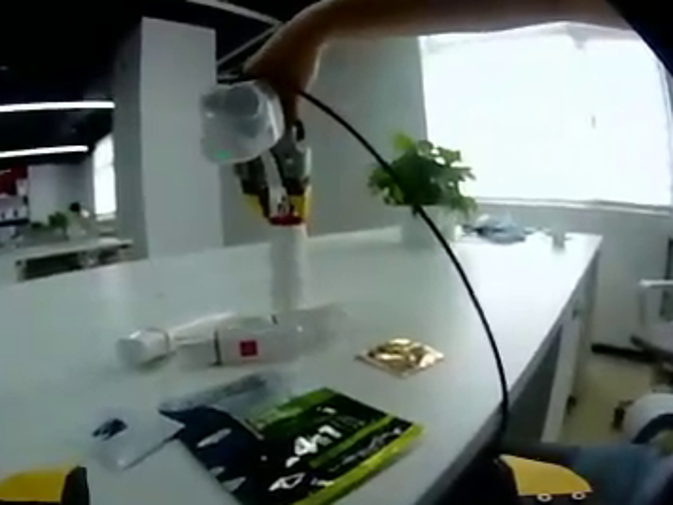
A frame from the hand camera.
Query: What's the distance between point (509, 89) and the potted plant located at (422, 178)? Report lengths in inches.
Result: 64.1
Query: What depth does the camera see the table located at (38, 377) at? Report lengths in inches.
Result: 11.7
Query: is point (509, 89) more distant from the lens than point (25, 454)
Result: yes
